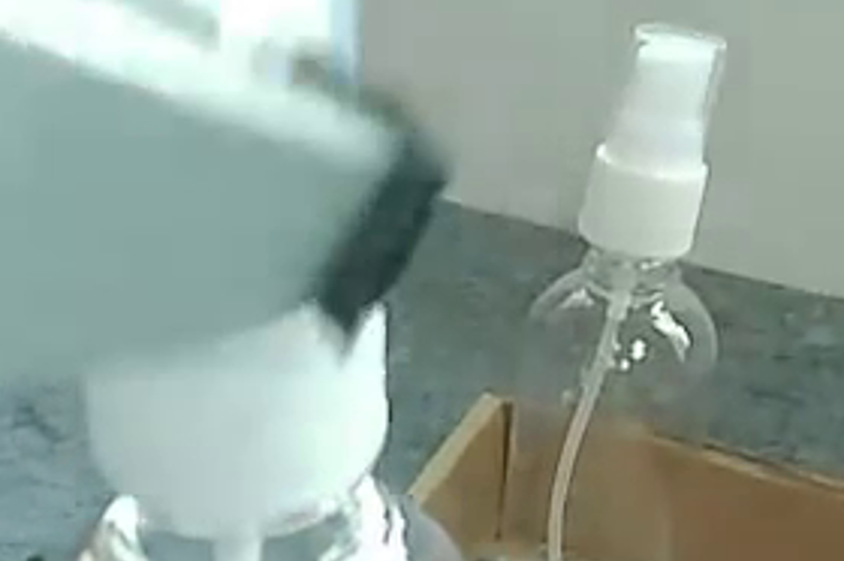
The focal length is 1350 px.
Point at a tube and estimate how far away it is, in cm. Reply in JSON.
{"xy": [239, 559], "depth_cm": 10.0}
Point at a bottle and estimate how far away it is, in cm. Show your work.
Position in the image: (619, 339)
Opposite edges: (543, 290), (710, 320)
Size in the image = sqrt((710 - 543)^2 + (320 - 290)^2) = 170 px
Actual size: about 3.5 cm
Distance = focal length * actual size / size in the image = 1350 * 3.5 / 170 = 27.8 cm
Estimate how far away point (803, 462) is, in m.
0.39
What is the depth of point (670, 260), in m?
0.27
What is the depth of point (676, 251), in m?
0.27
